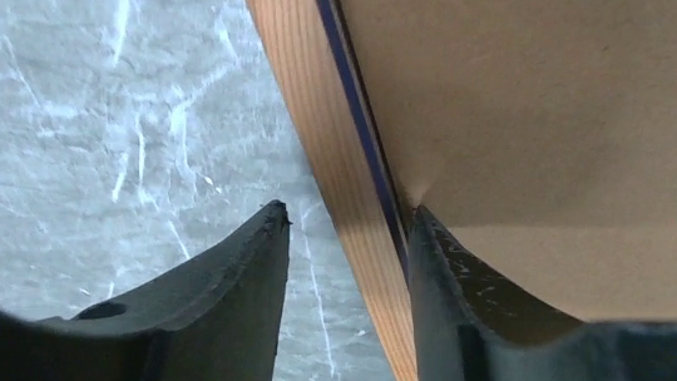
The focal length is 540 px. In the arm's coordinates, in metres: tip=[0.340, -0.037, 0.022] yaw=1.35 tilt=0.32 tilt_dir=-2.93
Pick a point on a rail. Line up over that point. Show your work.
Rail: at (341, 213)
Where the gripper would land: (355, 194)
Offset right in the picture: about -0.005 m
Offset up in the picture: about -0.008 m
Picture right, in the arm's axes = (cos(yaw), sin(yaw)) = (cos(1.35), sin(1.35)) = (0.219, 0.976)
Picture up, in the arm's axes = (-sin(yaw), cos(yaw)) = (-0.976, 0.219)
Move = offset right * picture right + offset up * picture up = -0.005 * (0.219, 0.976) + (-0.008) * (-0.976, 0.219) = (0.007, -0.007) m
Target = tip + move = (0.340, -0.037) + (0.007, -0.007) = (0.347, -0.044) m
Length of the move = sqrt(0.007^2 + (-0.007)^2) = 0.010 m
Lined up before the move (within 0.02 m)? 0.010 < 0.02, so yes
